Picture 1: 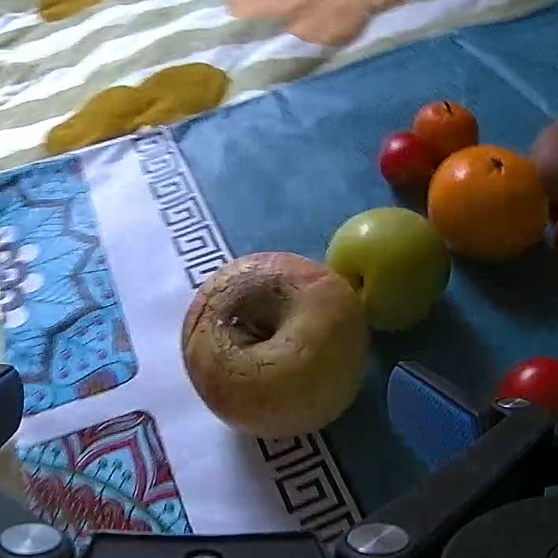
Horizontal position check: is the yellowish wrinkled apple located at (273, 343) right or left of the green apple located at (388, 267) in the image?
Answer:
left
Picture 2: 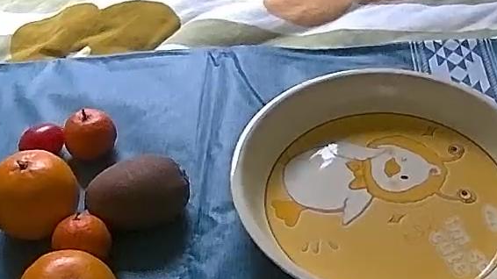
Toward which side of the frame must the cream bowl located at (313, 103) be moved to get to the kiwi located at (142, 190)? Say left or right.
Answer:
left
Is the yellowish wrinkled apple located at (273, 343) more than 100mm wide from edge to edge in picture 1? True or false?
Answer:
false
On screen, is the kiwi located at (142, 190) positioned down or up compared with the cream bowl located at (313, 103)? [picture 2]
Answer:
down
